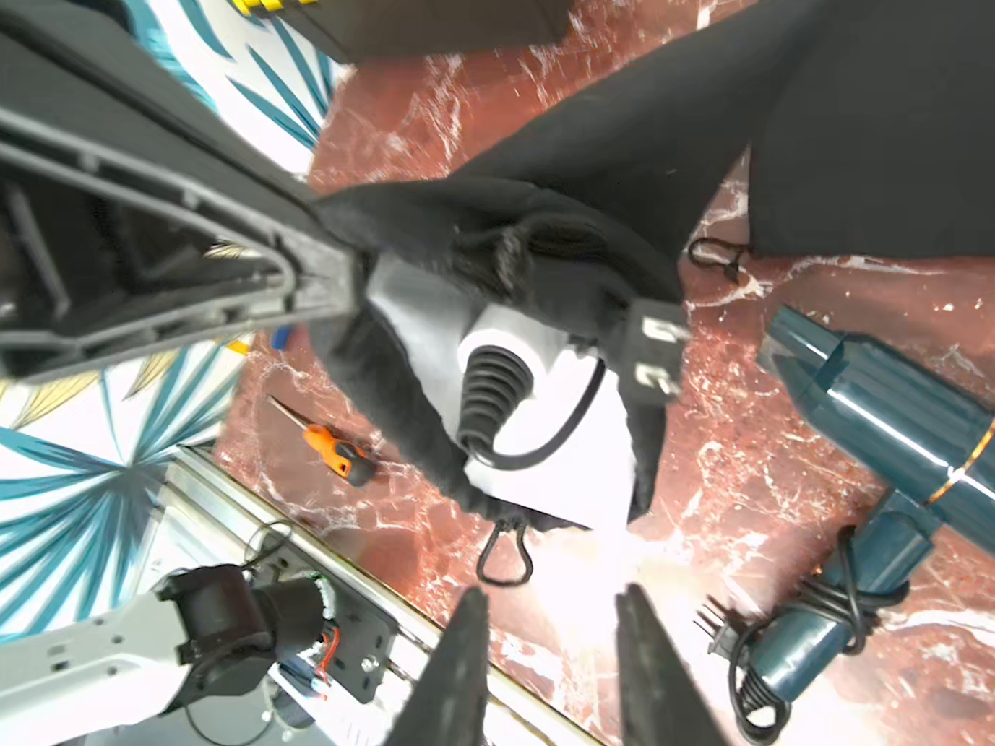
If the camera pans steadily, which direction, left or right, keeps the teal hair dryer in view the longest?
right
Is more or less of the teal hair dryer found on the photo's left half than on its right half?
less
